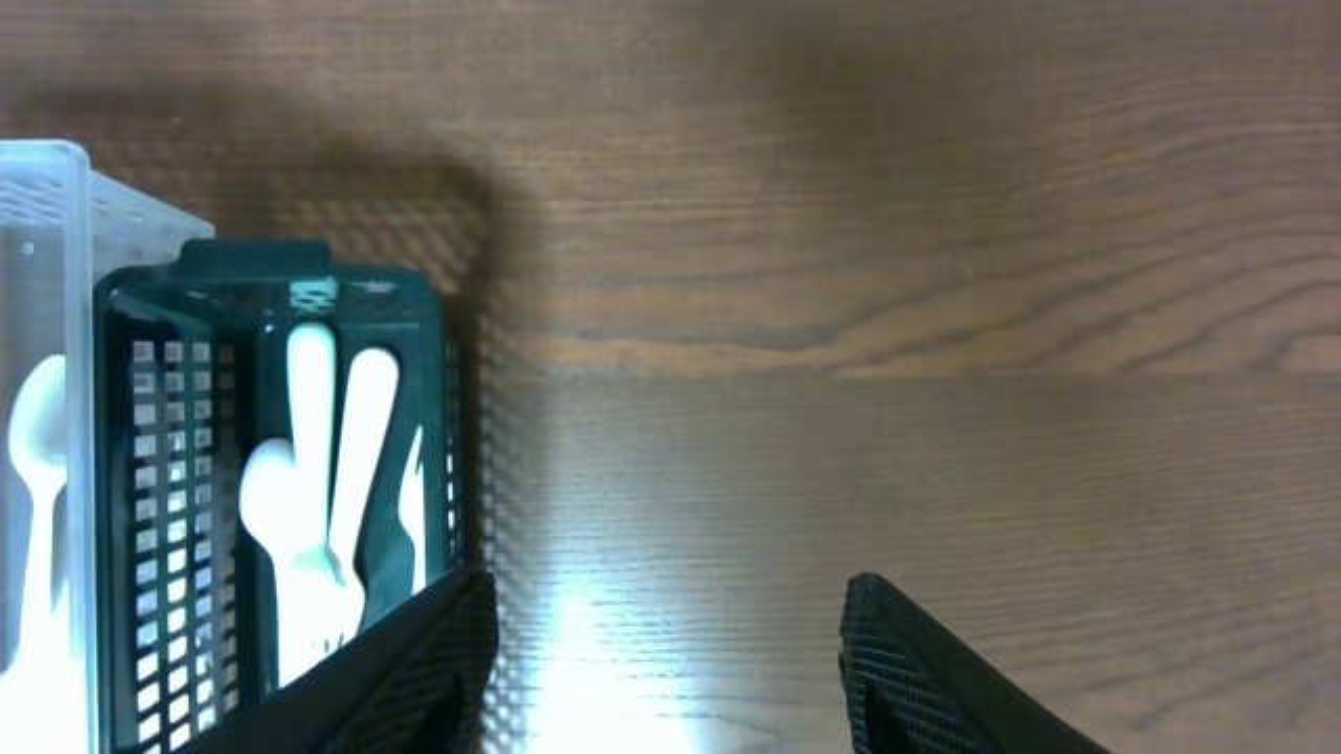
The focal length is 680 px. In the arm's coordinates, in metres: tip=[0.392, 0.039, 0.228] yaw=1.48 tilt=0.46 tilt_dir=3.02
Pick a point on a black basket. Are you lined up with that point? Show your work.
Black basket: pixel (198, 315)
Where the gripper would land: (657, 459)
Error right in the image: about -0.189 m
Error up in the image: about 0.062 m
Image right, in the arm's axes = (cos(yaw), sin(yaw)) = (cos(1.48), sin(1.48)) = (0.091, 0.996)
Image up, in the arm's axes = (-sin(yaw), cos(yaw)) = (-0.996, 0.091)
Move = error right * image right + error up * image up = -0.189 * (0.091, 0.996) + 0.062 * (-0.996, 0.091) = (-0.079, -0.183) m
New position = tip + move = (0.392, 0.039) + (-0.079, -0.183) = (0.313, -0.144) m
Length of the move = sqrt((-0.079)^2 + (-0.183)^2) = 0.199 m
Lined up (within 0.02 m)? 0.199 >= 0.02, so no
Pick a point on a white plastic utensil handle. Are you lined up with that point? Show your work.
White plastic utensil handle: pixel (374, 369)
Where the gripper would land: (657, 459)
Error right in the image: about -0.132 m
Error up in the image: about 0.042 m
Image right, in the arm's axes = (cos(yaw), sin(yaw)) = (cos(1.48), sin(1.48)) = (0.091, 0.996)
Image up, in the arm's axes = (-sin(yaw), cos(yaw)) = (-0.996, 0.091)
Move = error right * image right + error up * image up = -0.132 * (0.091, 0.996) + 0.042 * (-0.996, 0.091) = (-0.054, -0.128) m
New position = tip + move = (0.392, 0.039) + (-0.054, -0.128) = (0.338, -0.089) m
Length of the move = sqrt((-0.054)^2 + (-0.128)^2) = 0.139 m
Lined up (within 0.02 m)? 0.139 >= 0.02, so no
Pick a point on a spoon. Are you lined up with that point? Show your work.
Spoon: pixel (38, 405)
Where the gripper would land: (657, 459)
Error right in the image: about -0.294 m
Error up in the image: about 0.023 m
Image right, in the arm's axes = (cos(yaw), sin(yaw)) = (cos(1.48), sin(1.48)) = (0.091, 0.996)
Image up, in the arm's axes = (-sin(yaw), cos(yaw)) = (-0.996, 0.091)
Move = error right * image right + error up * image up = -0.294 * (0.091, 0.996) + 0.023 * (-0.996, 0.091) = (-0.050, -0.291) m
New position = tip + move = (0.392, 0.039) + (-0.050, -0.291) = (0.342, -0.252) m
Length of the move = sqrt((-0.050)^2 + (-0.291)^2) = 0.295 m
Lined up (within 0.02 m)? 0.295 >= 0.02, so no
